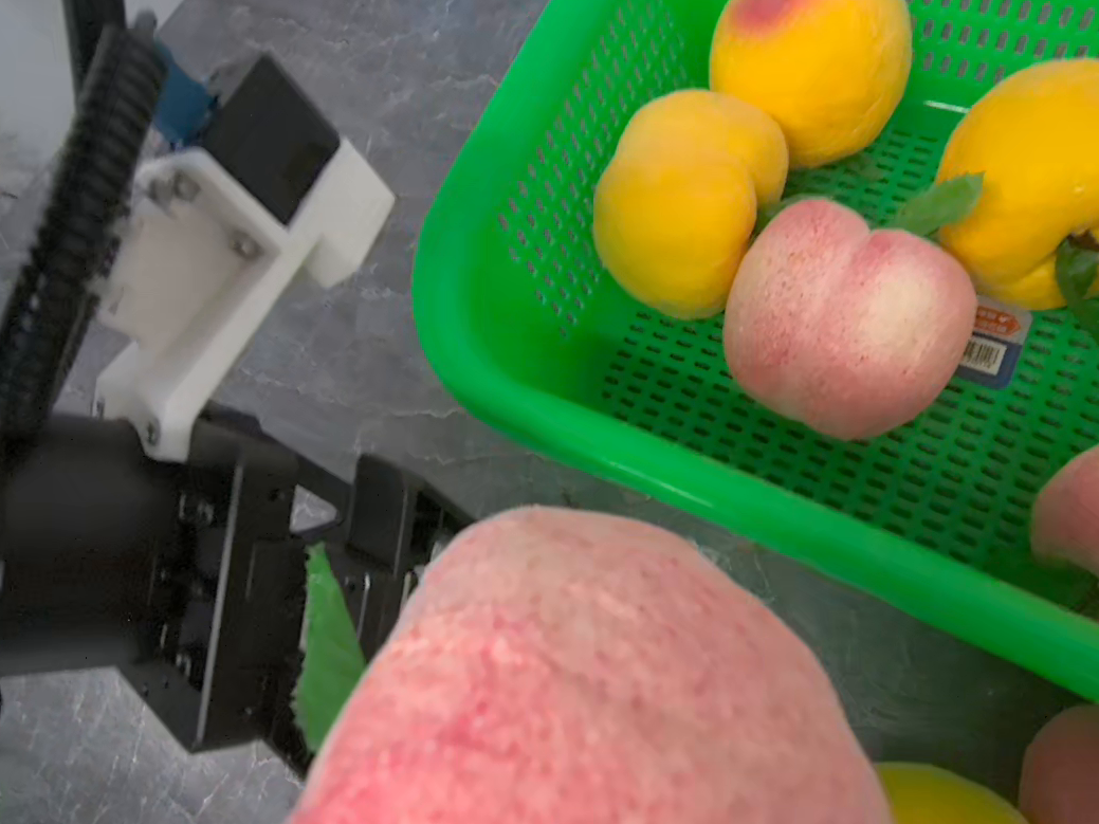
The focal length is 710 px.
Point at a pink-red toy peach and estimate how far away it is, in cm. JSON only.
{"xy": [854, 305], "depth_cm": 22.6}
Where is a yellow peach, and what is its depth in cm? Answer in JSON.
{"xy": [811, 54], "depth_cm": 26.9}
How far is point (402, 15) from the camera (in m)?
0.435
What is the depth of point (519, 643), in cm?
7.4
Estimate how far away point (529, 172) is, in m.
0.267
